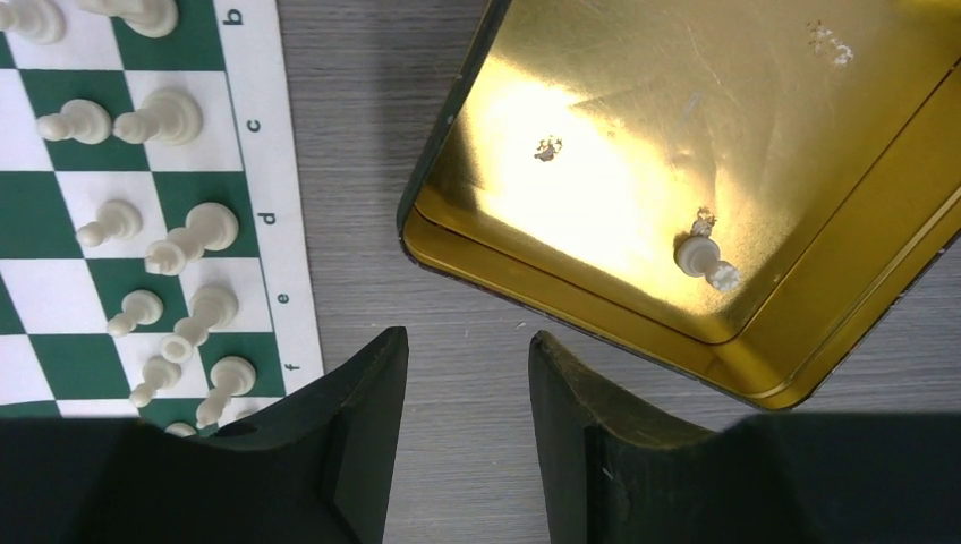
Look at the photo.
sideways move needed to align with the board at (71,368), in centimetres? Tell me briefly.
Just about 18.6 cm left.
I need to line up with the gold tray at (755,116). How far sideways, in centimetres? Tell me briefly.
11.5 cm right, roughly.
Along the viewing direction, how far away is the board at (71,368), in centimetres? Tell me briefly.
Approximately 22.8 cm.
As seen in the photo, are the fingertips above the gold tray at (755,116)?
No.
